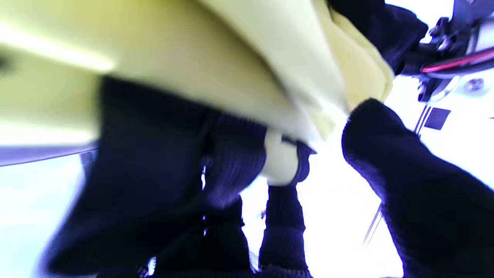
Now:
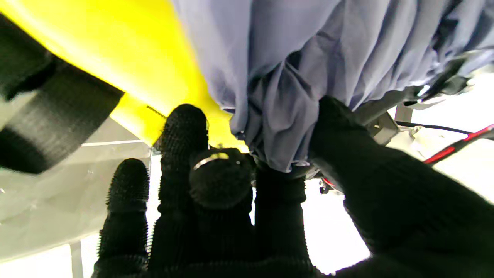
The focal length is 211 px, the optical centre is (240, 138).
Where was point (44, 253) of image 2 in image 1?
[52, 160]
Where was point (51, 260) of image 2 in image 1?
[60, 167]
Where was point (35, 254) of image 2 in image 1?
[43, 160]
